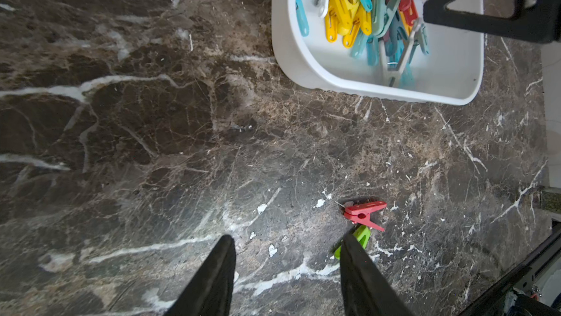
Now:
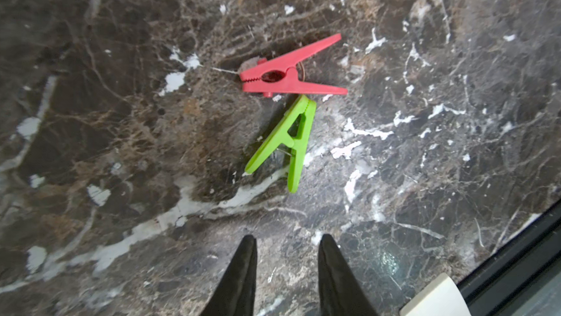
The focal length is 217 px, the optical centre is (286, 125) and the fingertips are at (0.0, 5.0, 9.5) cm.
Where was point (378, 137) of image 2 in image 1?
[386, 254]
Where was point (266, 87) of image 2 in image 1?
[357, 219]
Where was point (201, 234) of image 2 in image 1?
[303, 287]
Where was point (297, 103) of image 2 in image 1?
[364, 229]
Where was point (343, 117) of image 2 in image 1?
[375, 240]
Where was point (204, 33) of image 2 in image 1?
[336, 185]
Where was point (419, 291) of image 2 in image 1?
out of view
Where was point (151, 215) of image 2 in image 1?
[287, 269]
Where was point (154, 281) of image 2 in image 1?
[273, 310]
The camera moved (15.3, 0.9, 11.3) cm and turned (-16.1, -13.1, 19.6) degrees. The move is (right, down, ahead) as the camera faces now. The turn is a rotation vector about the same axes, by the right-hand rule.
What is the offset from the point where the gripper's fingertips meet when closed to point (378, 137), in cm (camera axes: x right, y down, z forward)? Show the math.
Same point in image 1: (386, 254)
Lens distortion: small
With the camera's turn undone = (386, 254) rotated by (16.1, 13.1, -19.6) degrees = (471, 146)
Shift in x = 471 - 378 = 93 px
Pixels from centre = 471 - 286 = 185 px
Depth = (focal length · move right - pixels from centre · move ahead) / shift = (217 · 15.3 - 185 · 11.3) / 93 = (3320.1 - 2090.5) / 93 = 1229.6 / 93 = 13.2 cm
Right of the camera = (x - centre x) · depth / focal length = (378 - 286) · 13.2 / 217 = 5.6 cm
Down from the camera = (y - centre y) · depth / focal length = (137 - 125) · 13.2 / 217 = 0.7 cm
From the fingertips = (right, down, depth) - fingertips = (5.6, 0.7, 13.2) - (0.0, 5.0, 9.5) = (5.6, -4.3, 3.7) cm
Is that point where the fingertips would close? no
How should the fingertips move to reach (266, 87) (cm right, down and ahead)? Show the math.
Same point in image 1: (357, 219)
Lens distortion: small
With the camera's turn undone = (357, 219) rotated by (16.1, 13.1, -19.6) degrees = (430, 122)
Shift in x = 430 - 266 = 164 px
Pixels from centre = 430 - 286 = 144 px
Depth = (focal length · move right - pixels from centre · move ahead) / shift = (217 · 15.3 - 144 · 11.3) / 164 = (3320.1 - 1627.2) / 164 = 1692.9 / 164 = 10.3 cm
Right of the camera = (x - centre x) · depth / focal length = (266 - 286) · 10.3 / 217 = -0.9 cm
Down from the camera = (y - centre y) · depth / focal length = (87 - 125) · 10.3 / 217 = -1.8 cm
From the fingertips = (right, down, depth) - fingertips = (-0.9, -1.8, 10.3) - (0.0, 5.0, 9.5) = (-0.9, -6.8, 0.8) cm
Is that point where the fingertips would close? no
